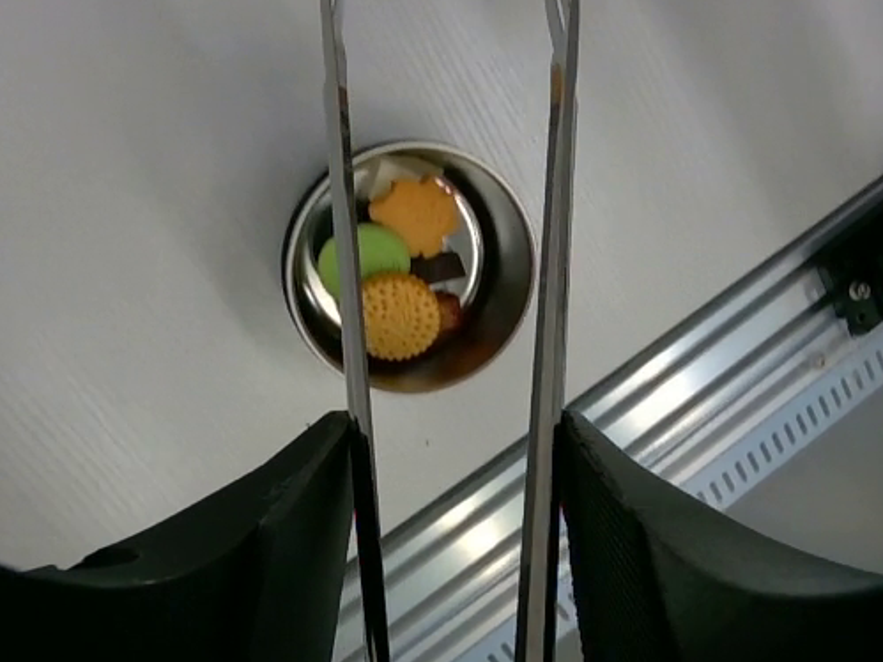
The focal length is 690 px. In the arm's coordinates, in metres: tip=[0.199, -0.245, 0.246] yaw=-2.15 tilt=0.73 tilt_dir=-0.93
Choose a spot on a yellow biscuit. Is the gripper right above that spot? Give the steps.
Yellow biscuit: pixel (400, 307)
Going straight down, the gripper lands at: (335, 300)
Gap right in the image ≈ 0.029 m
Gap up in the image ≈ -0.002 m
Image right, in the arm's axes = (cos(yaw), sin(yaw)) = (cos(-2.15), sin(-2.15)) = (-0.547, -0.837)
Image up, in the arm's axes = (-sin(yaw), cos(yaw)) = (0.837, -0.547)
Move = gap right × image right + gap up × image up = 0.029 × (-0.547, -0.837) + (-0.002) × (0.837, -0.547) = (-0.018, -0.023) m
New position = tip + move = (0.199, -0.245) + (-0.018, -0.023) = (0.181, -0.268) m
Length of the move = √((-0.018)² + (-0.023)²) = 0.029 m
Lined up (within 0.02 m)? 0.029 ≥ 0.02, so no
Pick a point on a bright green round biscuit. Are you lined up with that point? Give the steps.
Bright green round biscuit: pixel (381, 248)
Going straight down, the gripper lands at: (335, 300)
Gap right in the image ≈ 0.021 m
Gap up in the image ≈ 0.026 m
Image right, in the arm's axes = (cos(yaw), sin(yaw)) = (cos(-2.15), sin(-2.15)) = (-0.547, -0.837)
Image up, in the arm's axes = (-sin(yaw), cos(yaw)) = (0.837, -0.547)
Move = gap right × image right + gap up × image up = 0.021 × (-0.547, -0.837) + 0.026 × (0.837, -0.547) = (0.010, -0.032) m
New position = tip + move = (0.199, -0.245) + (0.010, -0.032) = (0.209, -0.277) m
Length of the move = √(0.010² + (-0.032)²) = 0.034 m
Lined up (within 0.02 m)? 0.034 ≥ 0.02, so no
